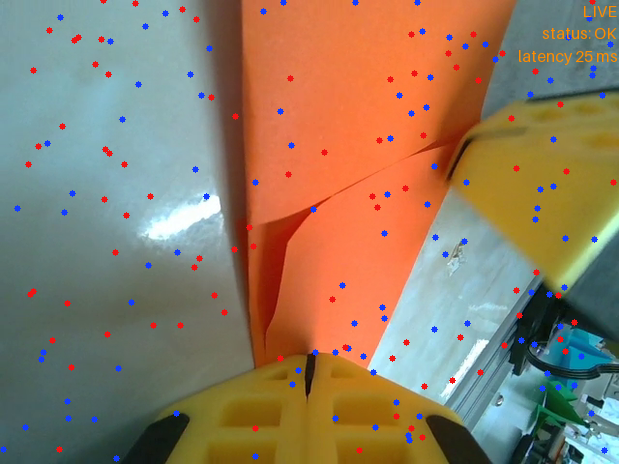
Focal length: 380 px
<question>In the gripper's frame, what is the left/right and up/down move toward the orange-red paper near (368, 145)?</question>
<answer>The move is 0.5 inches to the right and 2.1 inches up.</answer>
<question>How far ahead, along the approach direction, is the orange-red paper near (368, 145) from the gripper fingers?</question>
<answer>Around 0.6 inches forward.</answer>
